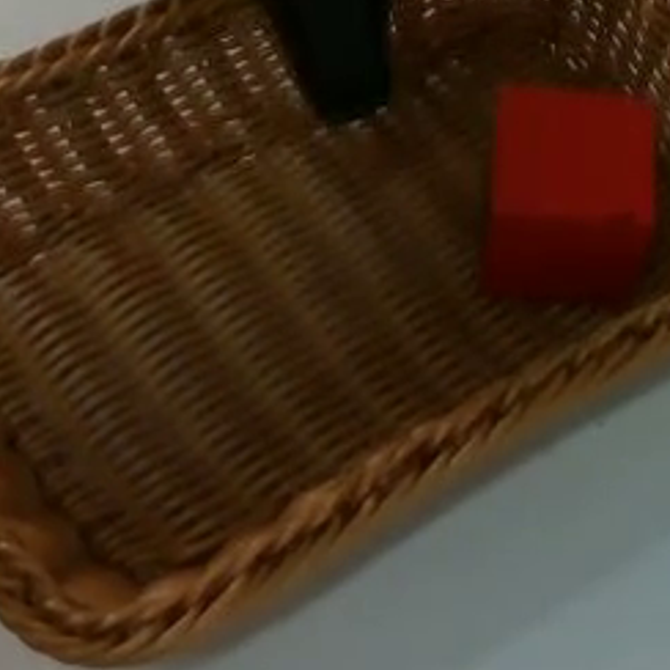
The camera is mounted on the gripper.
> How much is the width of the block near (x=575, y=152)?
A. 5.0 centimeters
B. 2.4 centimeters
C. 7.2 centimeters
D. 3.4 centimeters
A.
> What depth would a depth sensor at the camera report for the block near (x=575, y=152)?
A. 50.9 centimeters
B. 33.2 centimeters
A.
